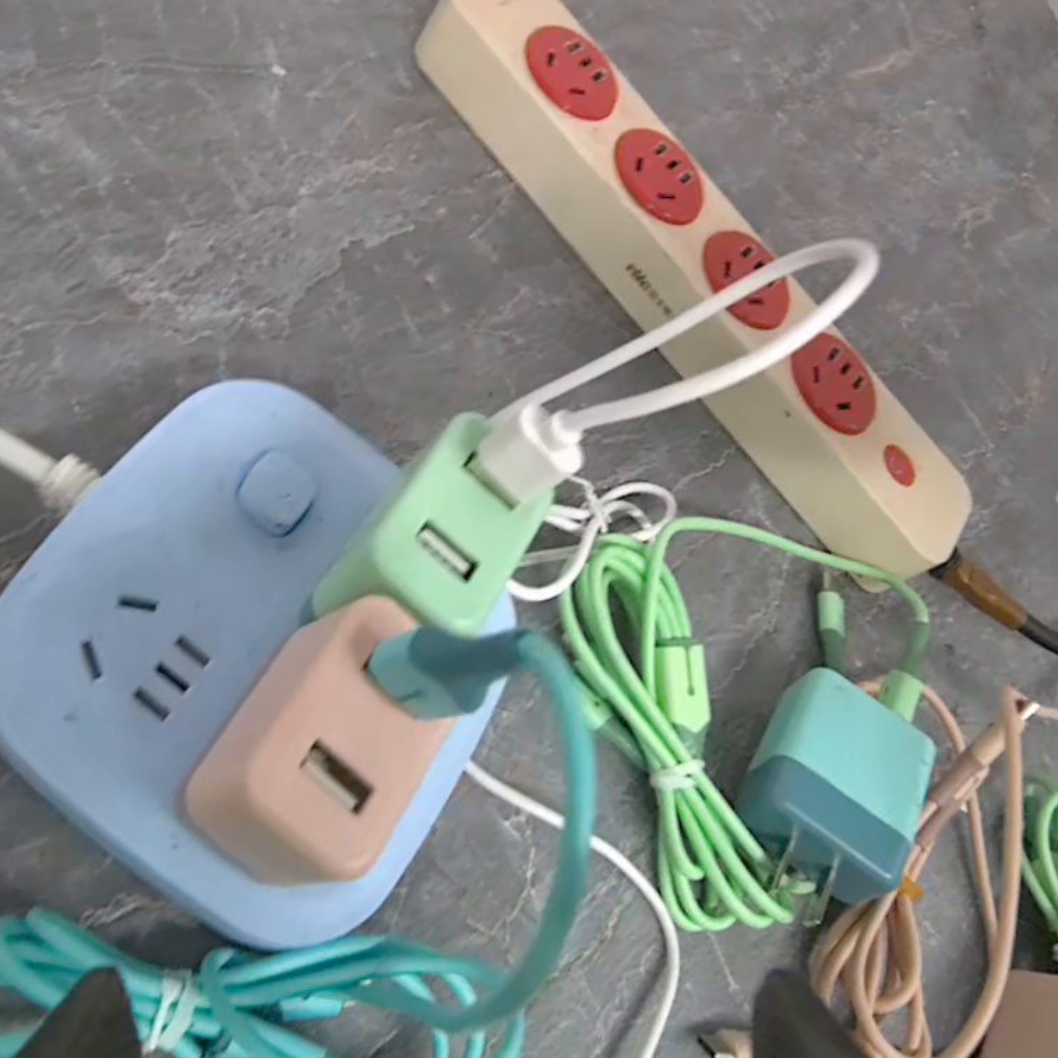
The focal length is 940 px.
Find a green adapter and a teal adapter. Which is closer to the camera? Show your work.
Green adapter: pixel (441, 547), depth ≈ 17.0 cm
Teal adapter: pixel (840, 762), depth ≈ 25.1 cm
Depths: 17.0 < 25.1
Answer: green adapter
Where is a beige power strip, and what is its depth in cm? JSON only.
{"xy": [525, 76], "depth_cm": 31.2}
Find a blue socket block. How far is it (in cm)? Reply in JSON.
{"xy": [152, 605], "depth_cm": 19.0}
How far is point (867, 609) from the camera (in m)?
0.328
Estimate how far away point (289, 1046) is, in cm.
18.4
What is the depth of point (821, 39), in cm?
47.5
